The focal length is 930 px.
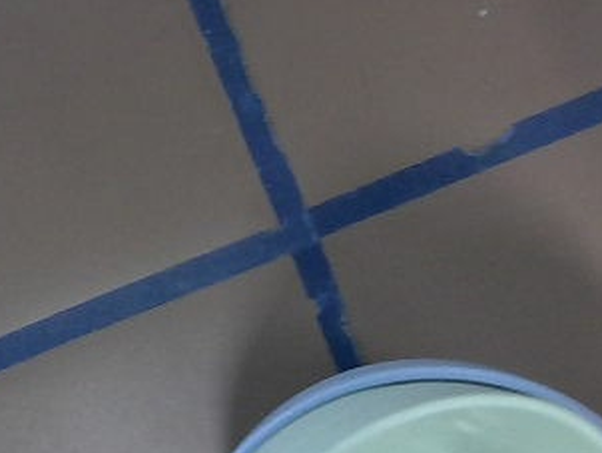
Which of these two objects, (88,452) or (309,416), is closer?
(309,416)

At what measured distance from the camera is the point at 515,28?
27.6cm

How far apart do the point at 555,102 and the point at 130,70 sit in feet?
0.414

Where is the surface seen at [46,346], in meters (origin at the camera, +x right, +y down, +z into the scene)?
(-0.079, 0.037, 0.285)

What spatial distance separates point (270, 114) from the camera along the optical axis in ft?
0.908

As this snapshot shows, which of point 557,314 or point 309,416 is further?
point 557,314

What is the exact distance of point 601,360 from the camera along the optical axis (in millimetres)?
293

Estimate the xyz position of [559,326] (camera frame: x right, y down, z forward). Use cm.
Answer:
(7.8, 3.0, 29.0)

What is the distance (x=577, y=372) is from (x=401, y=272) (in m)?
0.063

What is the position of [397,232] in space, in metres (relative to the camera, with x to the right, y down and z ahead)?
(0.029, 0.002, 0.284)

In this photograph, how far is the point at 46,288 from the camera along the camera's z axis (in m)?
0.282

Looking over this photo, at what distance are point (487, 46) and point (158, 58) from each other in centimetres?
9.7

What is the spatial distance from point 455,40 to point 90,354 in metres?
0.146

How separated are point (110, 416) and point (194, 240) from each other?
0.062 m

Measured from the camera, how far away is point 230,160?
278 mm

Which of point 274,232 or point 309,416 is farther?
point 274,232

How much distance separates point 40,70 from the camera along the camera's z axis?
0.891 feet

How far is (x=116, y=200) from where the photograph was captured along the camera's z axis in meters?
0.279

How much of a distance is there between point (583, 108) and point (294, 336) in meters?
0.110

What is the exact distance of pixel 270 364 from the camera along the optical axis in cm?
28.9

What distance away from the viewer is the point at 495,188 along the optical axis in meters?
0.283
